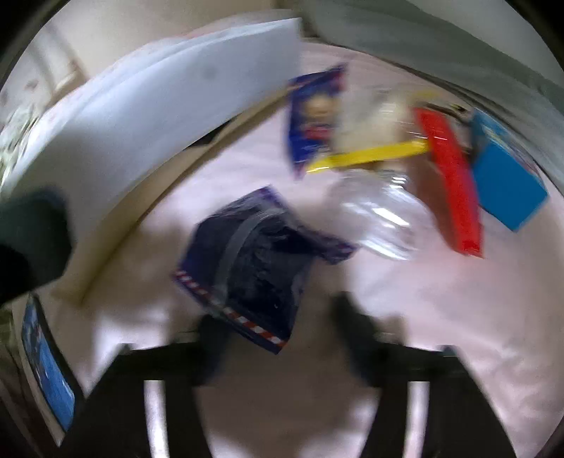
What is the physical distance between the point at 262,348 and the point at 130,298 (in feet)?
0.301

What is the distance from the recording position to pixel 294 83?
0.401ft

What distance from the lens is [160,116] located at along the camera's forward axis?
0.337 ft

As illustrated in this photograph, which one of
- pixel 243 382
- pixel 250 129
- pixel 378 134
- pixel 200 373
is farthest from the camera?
pixel 250 129

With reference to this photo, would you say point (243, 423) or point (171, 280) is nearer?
point (243, 423)

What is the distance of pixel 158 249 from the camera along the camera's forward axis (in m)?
0.128

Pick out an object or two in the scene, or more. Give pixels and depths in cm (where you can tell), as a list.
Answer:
- clear plastic bottle [384, 218]
- red box [448, 175]: 9.9 cm
- blue box [507, 175]

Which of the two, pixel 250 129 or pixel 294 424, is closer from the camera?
pixel 294 424

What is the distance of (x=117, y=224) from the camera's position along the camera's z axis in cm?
12.5

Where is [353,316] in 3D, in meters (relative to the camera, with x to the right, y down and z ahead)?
(0.030, 0.034, 0.089)

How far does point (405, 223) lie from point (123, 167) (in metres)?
0.185

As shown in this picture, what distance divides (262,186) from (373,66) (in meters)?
0.393

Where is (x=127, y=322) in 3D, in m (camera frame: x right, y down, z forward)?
(-0.101, 0.052, 0.103)

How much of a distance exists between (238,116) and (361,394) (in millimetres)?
220

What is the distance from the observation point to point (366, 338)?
0.244ft

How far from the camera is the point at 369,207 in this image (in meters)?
0.135

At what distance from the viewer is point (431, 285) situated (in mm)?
106

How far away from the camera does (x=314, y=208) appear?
0.449 ft
